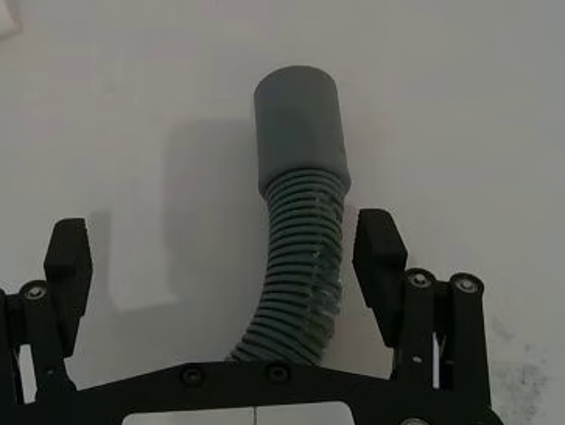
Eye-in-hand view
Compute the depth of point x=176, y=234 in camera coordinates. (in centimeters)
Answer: 20.2 cm.
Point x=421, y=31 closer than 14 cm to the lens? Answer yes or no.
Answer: No
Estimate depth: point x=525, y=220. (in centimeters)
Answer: Close to 20.0 cm.
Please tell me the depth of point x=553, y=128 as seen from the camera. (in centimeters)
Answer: It's 21.3 cm away.
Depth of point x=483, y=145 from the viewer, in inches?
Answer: Depth: 8.3 in.
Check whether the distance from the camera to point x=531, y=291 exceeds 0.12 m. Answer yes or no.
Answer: Yes
